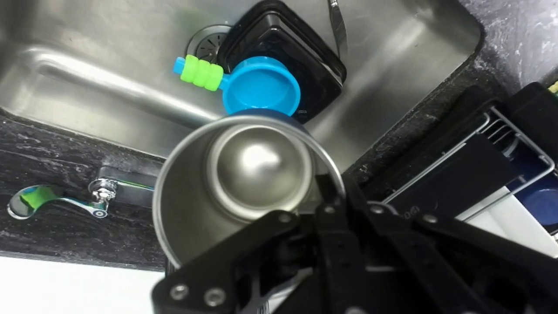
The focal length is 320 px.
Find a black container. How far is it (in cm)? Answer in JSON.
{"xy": [270, 33], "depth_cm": 46.7}
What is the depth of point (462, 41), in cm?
45.3
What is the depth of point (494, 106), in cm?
47.1
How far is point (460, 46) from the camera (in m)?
0.458
